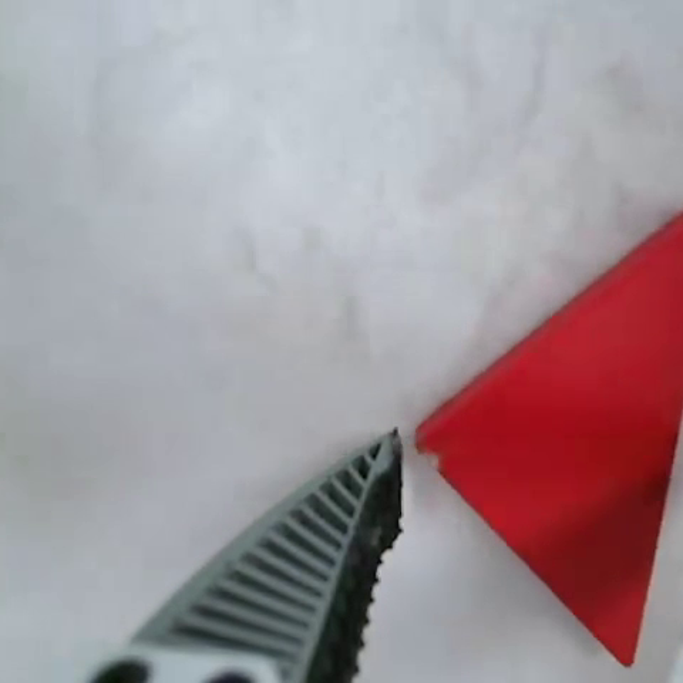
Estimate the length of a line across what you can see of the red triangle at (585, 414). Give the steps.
Physical span ≈ 4.2 cm
Endpoints: (460, 390), (678, 433)
Span in pixels = √((678 - 460)² + (433 - 390)²) = 222 px
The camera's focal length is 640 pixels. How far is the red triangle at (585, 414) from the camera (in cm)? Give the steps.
Distance from the camera = focal length · physical span / span in pixels = 640 · 4.2 / 222 = 12.1 cm
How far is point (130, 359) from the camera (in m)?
0.123
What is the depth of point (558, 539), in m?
0.125
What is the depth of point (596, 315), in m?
0.115
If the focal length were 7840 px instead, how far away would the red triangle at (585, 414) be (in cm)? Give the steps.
Distance from the camera = focal length · physical span / span in pixels = 7840 · 4.2 / 222 = 148.3 cm
